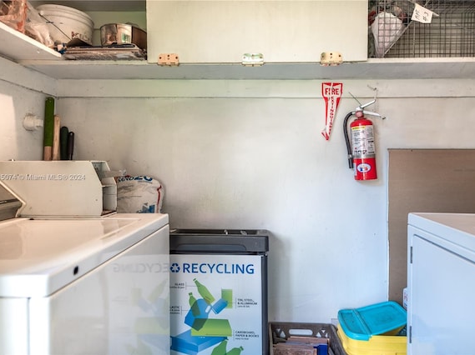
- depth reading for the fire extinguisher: 1.78 metres
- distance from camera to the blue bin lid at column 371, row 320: 1.74 metres
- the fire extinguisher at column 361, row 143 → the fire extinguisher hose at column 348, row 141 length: 0.10 metres
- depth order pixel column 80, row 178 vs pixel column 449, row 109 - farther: pixel column 449, row 109
